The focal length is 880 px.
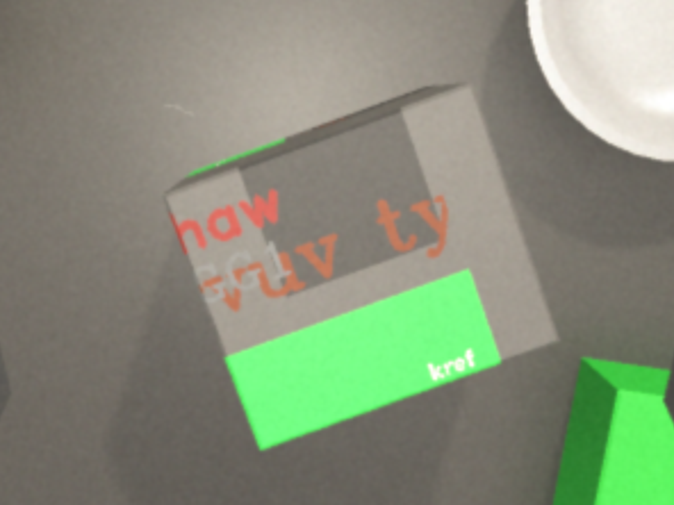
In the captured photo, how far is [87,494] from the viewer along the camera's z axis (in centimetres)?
24.7

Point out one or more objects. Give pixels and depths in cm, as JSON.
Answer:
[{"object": "box", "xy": [360, 262], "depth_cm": 17.7}]

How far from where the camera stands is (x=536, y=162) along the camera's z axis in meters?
0.237

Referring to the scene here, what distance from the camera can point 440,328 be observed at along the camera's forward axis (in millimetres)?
181

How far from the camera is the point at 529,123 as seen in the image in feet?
0.772

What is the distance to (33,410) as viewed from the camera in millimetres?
242

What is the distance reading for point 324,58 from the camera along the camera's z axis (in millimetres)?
229
